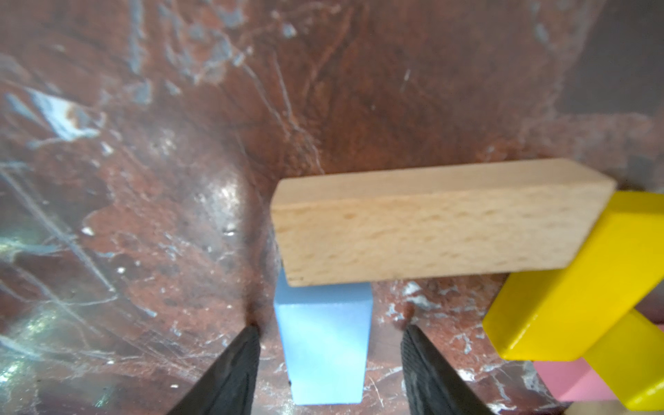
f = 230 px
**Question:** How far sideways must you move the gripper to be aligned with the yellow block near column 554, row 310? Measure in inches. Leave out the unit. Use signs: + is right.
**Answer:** 2.7

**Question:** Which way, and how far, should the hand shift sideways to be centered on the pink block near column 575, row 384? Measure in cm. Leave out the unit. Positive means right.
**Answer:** 9.8

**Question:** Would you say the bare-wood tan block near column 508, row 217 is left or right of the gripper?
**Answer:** right

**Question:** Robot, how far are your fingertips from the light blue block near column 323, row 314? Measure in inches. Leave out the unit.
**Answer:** 1.3

